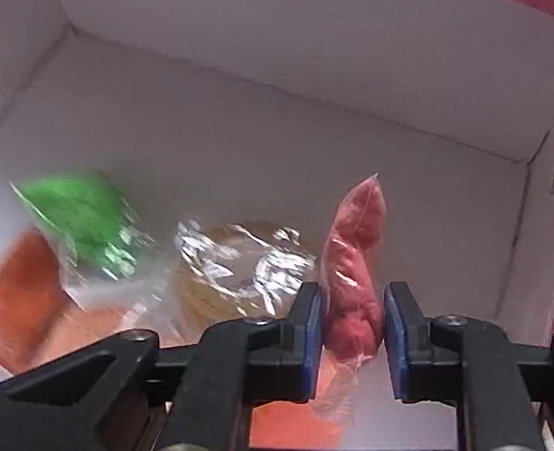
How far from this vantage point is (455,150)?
257 mm

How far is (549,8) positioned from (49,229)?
216 mm

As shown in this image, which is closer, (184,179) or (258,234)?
(258,234)

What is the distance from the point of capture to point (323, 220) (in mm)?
248

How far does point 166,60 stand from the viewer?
29.7 centimetres

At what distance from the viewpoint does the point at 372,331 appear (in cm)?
12.4

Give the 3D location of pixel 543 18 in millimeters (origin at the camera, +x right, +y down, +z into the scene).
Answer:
(96, -74, 175)

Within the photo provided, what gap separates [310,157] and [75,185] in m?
0.110

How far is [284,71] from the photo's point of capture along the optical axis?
266 millimetres

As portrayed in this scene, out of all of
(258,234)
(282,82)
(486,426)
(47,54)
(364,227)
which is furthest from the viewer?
(47,54)

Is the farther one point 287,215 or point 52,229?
point 287,215

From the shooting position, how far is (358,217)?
13.9 centimetres

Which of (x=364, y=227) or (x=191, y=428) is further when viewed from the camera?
(x=364, y=227)

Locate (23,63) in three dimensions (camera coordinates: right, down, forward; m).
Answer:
(-0.151, -0.089, 0.292)

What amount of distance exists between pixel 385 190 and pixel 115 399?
19.6 centimetres

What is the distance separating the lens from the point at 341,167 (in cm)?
25.9

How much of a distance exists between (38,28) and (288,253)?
8.19 inches

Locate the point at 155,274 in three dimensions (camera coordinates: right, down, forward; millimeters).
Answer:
(-51, 21, 230)

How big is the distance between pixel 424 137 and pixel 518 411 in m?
0.214

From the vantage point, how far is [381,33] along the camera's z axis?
21.8 centimetres

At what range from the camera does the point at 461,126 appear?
9.76 inches

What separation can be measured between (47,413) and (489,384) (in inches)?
2.38

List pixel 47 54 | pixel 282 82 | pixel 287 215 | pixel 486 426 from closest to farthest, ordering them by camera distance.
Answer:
1. pixel 486 426
2. pixel 287 215
3. pixel 282 82
4. pixel 47 54
